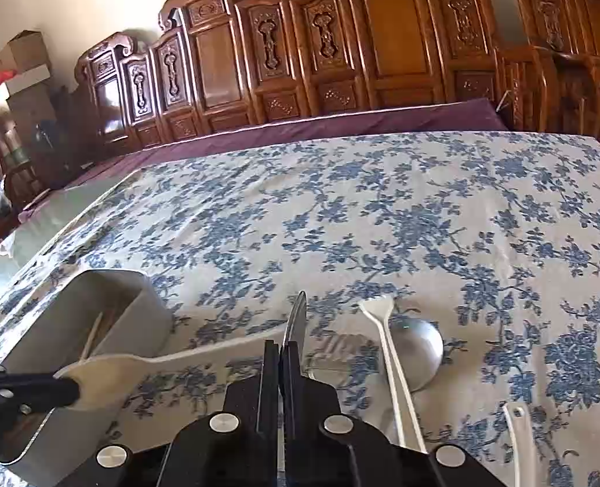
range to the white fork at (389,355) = 220mm
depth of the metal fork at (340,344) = 253mm
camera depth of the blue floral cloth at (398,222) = 365mm
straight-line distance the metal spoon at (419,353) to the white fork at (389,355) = 20mm
